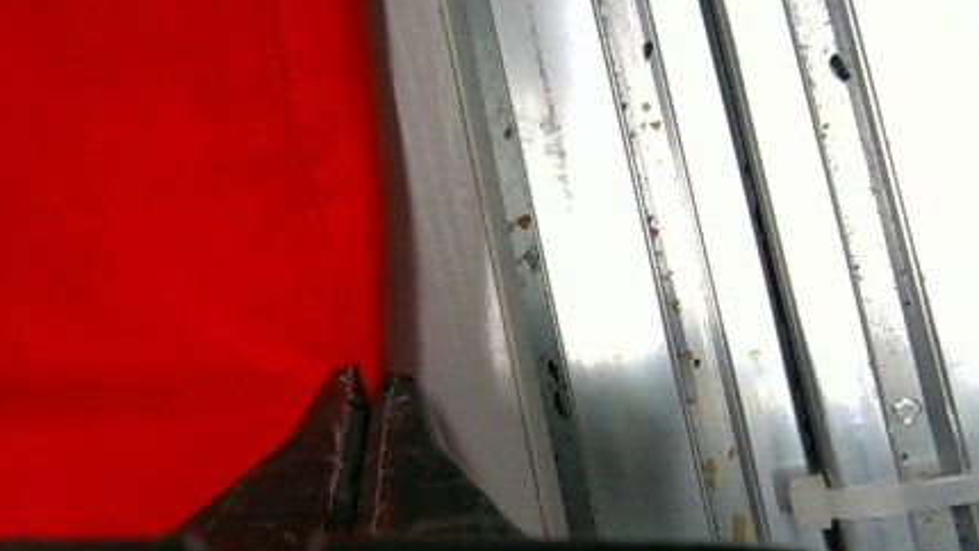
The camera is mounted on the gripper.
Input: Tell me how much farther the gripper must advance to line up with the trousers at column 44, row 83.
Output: Along the tool axis, the trousers at column 44, row 83 sits beyond the tool tip by 6.9 centimetres.
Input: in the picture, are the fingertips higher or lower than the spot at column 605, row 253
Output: In the picture, the fingertips appear lower than the spot at column 605, row 253.
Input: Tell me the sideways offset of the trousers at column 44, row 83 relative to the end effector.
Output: The left-right offset of the trousers at column 44, row 83 with respect to the end effector is 7.2 centimetres left.
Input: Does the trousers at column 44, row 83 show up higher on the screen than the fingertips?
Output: Yes.
